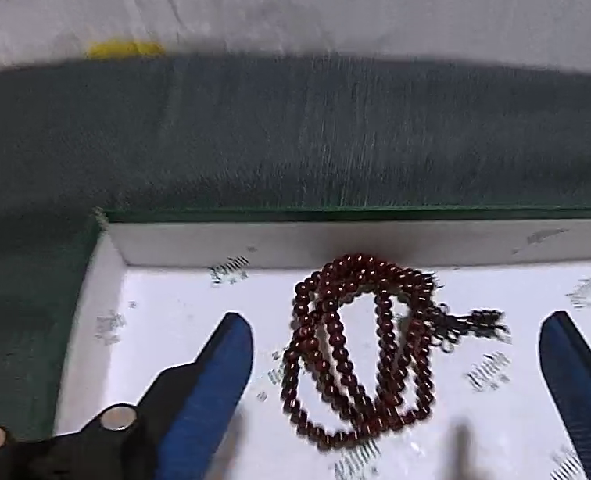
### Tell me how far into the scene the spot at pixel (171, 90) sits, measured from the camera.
29.3 cm.

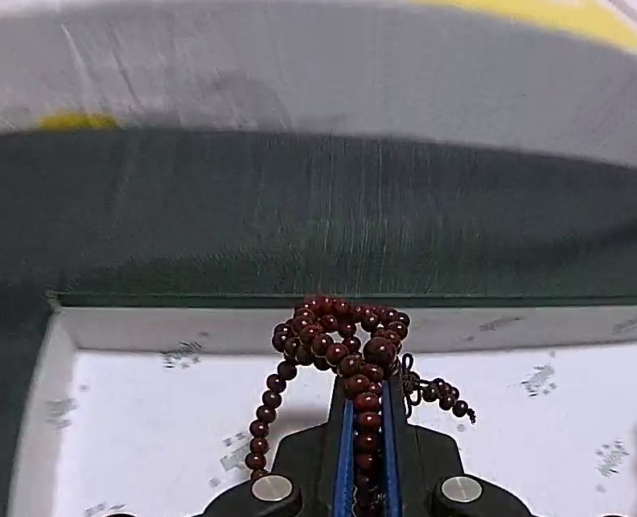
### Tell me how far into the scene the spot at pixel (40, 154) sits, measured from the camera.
29.4 cm.

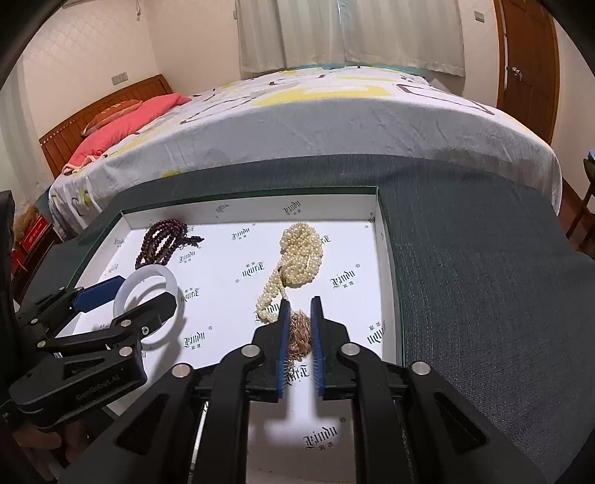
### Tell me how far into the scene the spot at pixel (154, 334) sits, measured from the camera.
14.9 cm.

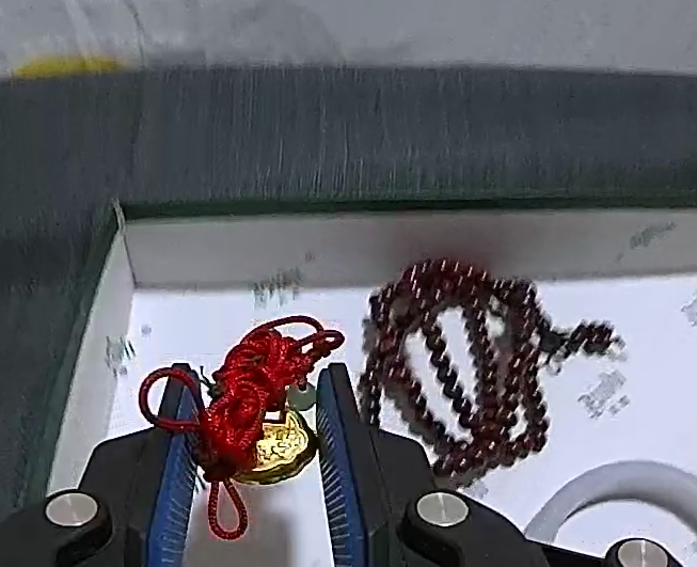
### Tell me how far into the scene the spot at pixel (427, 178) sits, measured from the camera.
27.1 cm.

